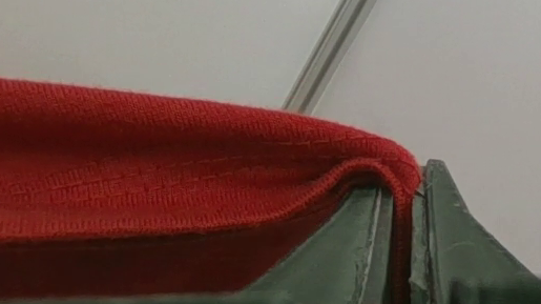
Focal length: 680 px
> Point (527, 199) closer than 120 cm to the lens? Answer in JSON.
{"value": true}
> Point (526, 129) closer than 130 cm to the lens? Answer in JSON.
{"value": true}
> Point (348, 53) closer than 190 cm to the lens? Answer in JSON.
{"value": true}
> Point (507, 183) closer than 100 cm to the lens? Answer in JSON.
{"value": true}
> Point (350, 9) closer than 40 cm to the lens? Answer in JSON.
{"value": false}
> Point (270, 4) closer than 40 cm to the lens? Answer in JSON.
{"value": false}
